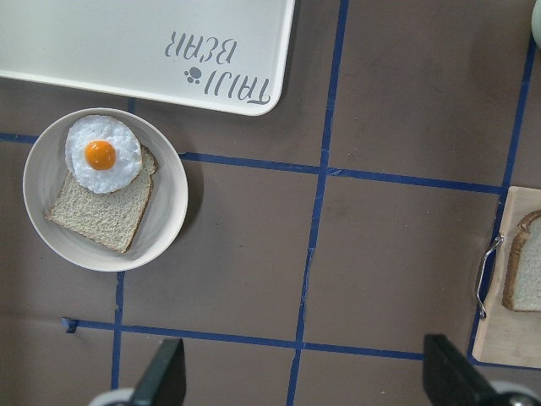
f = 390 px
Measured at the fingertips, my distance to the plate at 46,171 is 44.8cm.
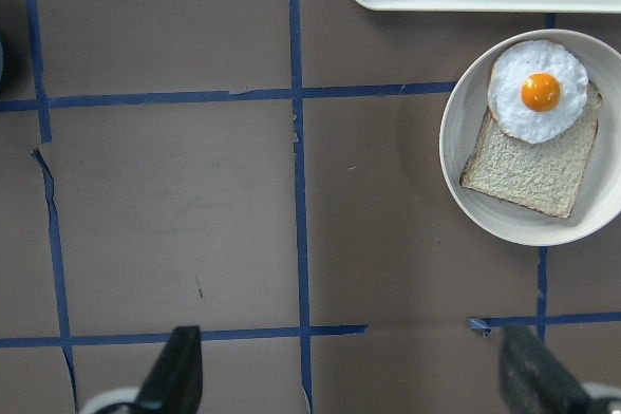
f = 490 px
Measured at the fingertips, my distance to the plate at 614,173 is 42.1cm.
